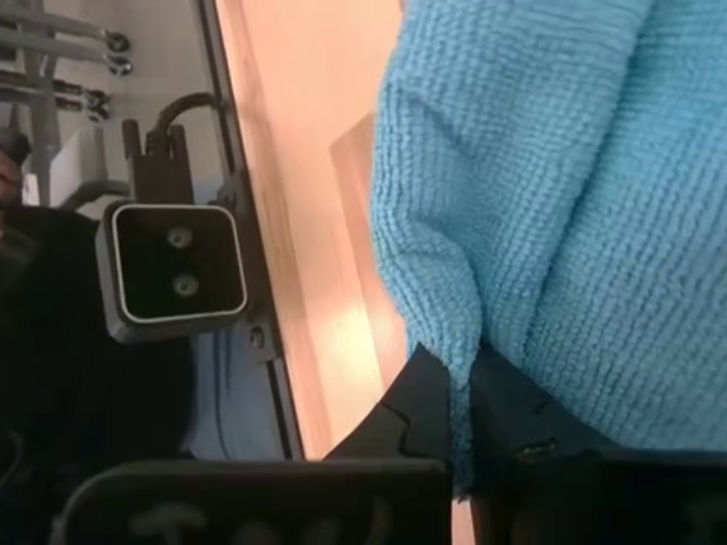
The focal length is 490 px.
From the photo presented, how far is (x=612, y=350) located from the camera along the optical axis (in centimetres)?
8.6

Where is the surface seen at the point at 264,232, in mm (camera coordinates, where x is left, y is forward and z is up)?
(38, 196, 16)

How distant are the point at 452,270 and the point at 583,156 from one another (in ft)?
0.103

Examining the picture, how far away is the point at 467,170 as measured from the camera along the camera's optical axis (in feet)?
0.310

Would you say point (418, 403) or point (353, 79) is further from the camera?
point (353, 79)

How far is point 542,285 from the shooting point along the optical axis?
9.4cm

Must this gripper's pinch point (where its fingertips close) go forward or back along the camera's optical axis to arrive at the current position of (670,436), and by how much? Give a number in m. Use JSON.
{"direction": "back", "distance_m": 0.025}

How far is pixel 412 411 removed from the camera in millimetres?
71

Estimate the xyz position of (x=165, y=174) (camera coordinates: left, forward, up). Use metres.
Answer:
(0.076, 0.195, 0.038)

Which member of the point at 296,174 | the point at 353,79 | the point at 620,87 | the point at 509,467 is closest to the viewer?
the point at 509,467

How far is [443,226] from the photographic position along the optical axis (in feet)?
0.314

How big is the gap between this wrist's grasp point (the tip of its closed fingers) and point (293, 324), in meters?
0.086

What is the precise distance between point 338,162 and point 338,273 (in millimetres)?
35

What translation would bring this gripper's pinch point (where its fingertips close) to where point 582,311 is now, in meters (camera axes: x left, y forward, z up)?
(-0.024, -0.019, 0.012)

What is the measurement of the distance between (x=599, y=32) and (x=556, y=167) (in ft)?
0.078

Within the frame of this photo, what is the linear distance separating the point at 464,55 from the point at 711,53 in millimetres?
40

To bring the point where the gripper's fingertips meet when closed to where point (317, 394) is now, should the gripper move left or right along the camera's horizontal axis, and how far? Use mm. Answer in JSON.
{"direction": "left", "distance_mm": 33}

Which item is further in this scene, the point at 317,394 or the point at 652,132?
the point at 317,394

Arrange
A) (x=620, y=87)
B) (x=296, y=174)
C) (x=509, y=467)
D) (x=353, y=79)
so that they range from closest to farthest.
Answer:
1. (x=509, y=467)
2. (x=620, y=87)
3. (x=353, y=79)
4. (x=296, y=174)

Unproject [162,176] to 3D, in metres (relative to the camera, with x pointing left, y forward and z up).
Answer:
(0.077, 0.194, 0.037)

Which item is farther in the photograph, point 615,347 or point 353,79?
point 353,79

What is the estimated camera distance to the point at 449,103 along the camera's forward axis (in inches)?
3.56

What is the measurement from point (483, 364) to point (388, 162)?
0.138ft

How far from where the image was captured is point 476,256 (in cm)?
9.7

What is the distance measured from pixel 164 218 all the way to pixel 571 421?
6.15 inches

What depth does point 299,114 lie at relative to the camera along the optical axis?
17.3 centimetres

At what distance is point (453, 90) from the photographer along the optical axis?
0.090 m
